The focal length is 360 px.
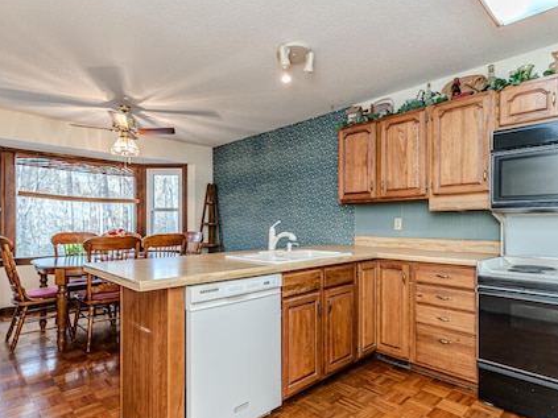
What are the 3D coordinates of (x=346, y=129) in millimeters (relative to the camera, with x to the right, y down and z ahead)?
(624, -731, 3386)

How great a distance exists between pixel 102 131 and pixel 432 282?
13.2ft

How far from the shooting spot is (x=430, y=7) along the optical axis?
80.8 inches

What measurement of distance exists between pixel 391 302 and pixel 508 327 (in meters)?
0.79

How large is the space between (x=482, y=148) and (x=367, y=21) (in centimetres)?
118

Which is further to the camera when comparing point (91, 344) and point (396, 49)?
point (91, 344)

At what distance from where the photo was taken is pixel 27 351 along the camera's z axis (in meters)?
2.99

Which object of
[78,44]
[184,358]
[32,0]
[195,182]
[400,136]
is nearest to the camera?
[184,358]

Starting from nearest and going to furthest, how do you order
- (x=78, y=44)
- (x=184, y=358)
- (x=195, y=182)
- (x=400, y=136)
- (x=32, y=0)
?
(x=184, y=358) < (x=32, y=0) < (x=78, y=44) < (x=400, y=136) < (x=195, y=182)

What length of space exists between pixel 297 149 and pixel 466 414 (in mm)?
3042

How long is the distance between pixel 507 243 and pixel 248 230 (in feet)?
10.3

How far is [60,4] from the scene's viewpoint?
196cm

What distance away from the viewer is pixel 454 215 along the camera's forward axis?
9.59ft

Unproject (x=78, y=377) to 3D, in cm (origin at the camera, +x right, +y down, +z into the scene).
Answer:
(-144, 122, 250)

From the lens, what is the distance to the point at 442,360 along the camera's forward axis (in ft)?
8.03

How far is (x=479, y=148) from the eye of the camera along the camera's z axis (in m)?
2.55

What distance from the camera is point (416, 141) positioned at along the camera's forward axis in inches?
113

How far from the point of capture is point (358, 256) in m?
2.61

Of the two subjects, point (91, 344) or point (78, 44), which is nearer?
point (78, 44)

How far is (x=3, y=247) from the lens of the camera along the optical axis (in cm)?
308

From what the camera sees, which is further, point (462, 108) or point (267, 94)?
point (267, 94)

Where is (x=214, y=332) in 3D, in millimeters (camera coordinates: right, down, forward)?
(-313, 601, 1706)

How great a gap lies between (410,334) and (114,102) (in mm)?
3298
